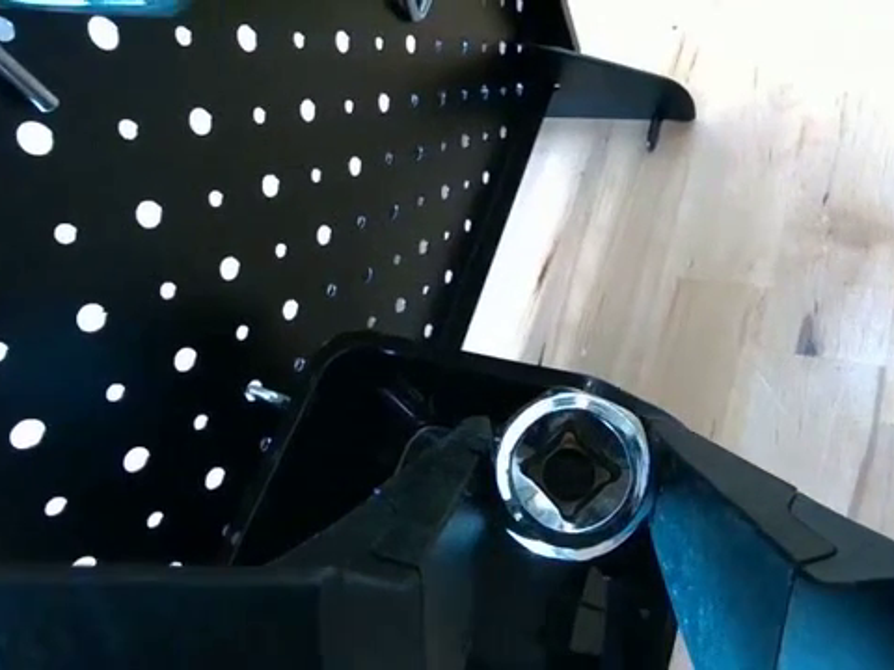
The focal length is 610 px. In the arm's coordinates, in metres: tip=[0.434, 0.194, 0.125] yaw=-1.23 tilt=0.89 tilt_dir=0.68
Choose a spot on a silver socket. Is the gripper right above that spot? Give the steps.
Silver socket: at (570, 473)
Going straight down, the gripper lands at: (576, 445)
Gap right in the picture ≈ 0.001 m
Gap up in the picture ≈ -0.007 m
Picture right, in the arm's axes = (cos(yaw), sin(yaw)) = (cos(-1.23), sin(-1.23)) = (0.334, -0.942)
Picture up, in the arm's axes = (-sin(yaw), cos(yaw)) = (0.942, 0.334)
Move = gap right × picture right + gap up × picture up = 0.001 × (0.334, -0.942) + (-0.007) × (0.942, 0.334) = (-0.006, -0.003) m
New position = tip + move = (0.434, 0.194) + (-0.006, -0.003) = (0.428, 0.191) m
Distance to move = √((-0.006)² + (-0.003)²) = 0.007 m
Lined up (within 0.02 m)? 0.007 < 0.02, so yes
